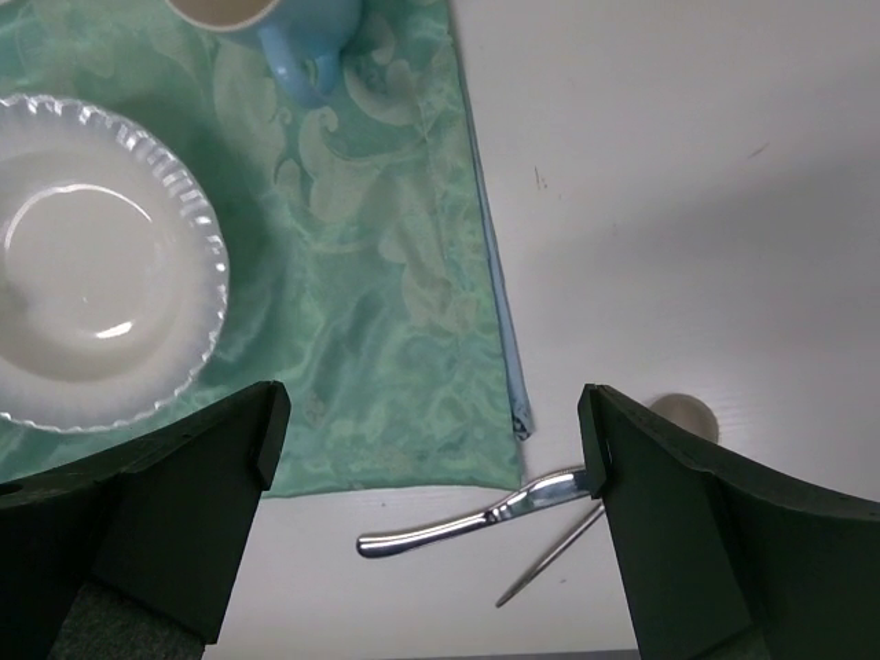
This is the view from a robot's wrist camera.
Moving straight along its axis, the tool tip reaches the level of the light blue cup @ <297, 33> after 20.3 cm.
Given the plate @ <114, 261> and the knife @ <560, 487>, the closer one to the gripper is the knife.
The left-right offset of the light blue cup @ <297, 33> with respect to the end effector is 7.3 cm to the left.
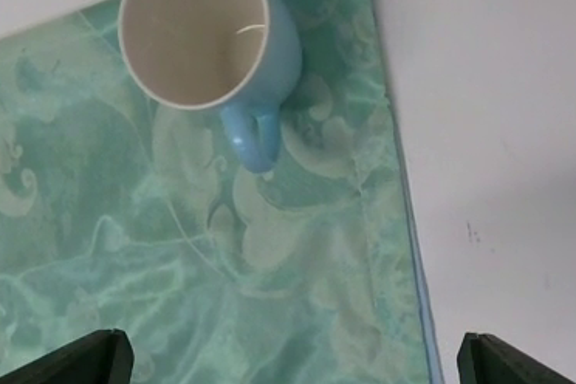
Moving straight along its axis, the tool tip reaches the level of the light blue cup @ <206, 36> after 26.7 cm.
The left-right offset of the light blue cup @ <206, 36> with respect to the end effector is 6.3 cm to the left.
